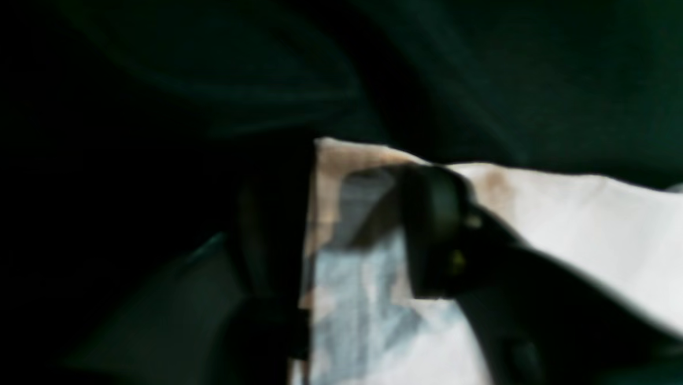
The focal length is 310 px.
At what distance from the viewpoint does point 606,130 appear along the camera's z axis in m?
0.125

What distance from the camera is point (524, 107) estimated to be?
12.2 centimetres

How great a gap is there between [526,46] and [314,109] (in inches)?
3.20

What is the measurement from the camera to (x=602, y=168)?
0.130m

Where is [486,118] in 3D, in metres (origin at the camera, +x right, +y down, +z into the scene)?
(0.057, -0.029, 0.122)

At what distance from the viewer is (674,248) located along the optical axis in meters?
0.136

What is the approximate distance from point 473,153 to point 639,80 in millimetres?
70

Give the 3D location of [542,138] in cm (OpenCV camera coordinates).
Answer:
(8.1, -2.2, 12.5)

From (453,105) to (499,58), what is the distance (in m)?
0.023

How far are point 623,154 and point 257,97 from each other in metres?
0.150

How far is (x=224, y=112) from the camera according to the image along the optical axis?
0.372 feet

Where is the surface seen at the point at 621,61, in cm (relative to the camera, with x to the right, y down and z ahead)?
(10.7, -5.0, 11.8)

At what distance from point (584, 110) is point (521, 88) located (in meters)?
0.029

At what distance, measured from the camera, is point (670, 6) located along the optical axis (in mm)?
112

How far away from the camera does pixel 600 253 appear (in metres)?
0.129

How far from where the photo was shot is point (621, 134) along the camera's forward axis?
12.6 cm

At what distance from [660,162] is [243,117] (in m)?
0.174

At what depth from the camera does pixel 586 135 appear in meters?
0.126
